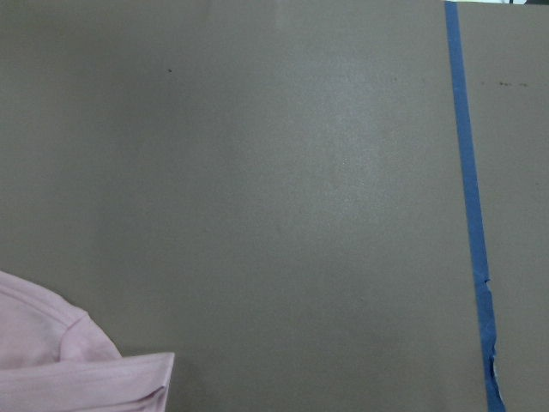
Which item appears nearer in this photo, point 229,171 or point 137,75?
point 229,171

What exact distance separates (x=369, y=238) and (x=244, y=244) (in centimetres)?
8.1

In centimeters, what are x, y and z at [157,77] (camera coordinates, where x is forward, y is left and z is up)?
(29.4, 8.8, 9.4)

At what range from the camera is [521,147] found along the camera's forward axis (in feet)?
0.919

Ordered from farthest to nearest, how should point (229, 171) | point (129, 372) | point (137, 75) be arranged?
point (137, 75), point (229, 171), point (129, 372)

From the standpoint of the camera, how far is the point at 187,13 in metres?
0.314

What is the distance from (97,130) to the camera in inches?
11.01

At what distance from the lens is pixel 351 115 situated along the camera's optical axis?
0.940 ft

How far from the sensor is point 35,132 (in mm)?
278

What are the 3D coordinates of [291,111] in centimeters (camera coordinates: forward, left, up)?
(28.7, -1.1, 6.8)

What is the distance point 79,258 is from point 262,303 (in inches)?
4.68

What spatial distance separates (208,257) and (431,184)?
0.515ft

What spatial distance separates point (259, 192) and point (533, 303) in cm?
18.6

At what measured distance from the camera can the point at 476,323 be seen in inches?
9.48

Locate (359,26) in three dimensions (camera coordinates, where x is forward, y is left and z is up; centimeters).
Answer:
(31.3, -6.6, 14.1)

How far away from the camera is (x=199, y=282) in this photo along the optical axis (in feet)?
0.808

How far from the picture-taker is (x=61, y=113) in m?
0.283

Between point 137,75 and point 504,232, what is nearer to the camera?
point 504,232

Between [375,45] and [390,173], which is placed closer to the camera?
[390,173]

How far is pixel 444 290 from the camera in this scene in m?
0.247

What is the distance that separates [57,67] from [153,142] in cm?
10.0

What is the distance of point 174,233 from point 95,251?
0.165 feet

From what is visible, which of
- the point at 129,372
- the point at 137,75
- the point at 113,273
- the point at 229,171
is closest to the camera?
the point at 129,372
